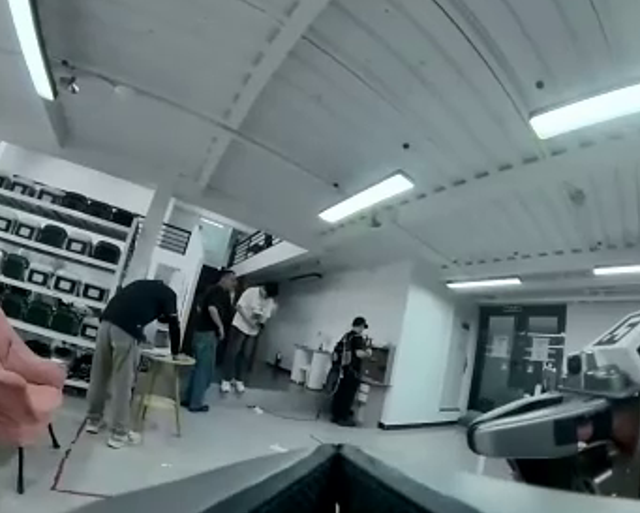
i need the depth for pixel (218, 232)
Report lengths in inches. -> Close to 236.3 inches.
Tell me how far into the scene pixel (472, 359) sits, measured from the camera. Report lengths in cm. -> Roughly 514.0 centimeters from the viewpoint.
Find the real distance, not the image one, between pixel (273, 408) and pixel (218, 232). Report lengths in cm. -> 384.3 centimeters or so.
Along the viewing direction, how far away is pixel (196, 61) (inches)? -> Close to 75.7 inches.
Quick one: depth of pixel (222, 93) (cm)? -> Its depth is about 221.6 centimeters.
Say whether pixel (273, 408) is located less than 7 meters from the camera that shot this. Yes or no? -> Yes.
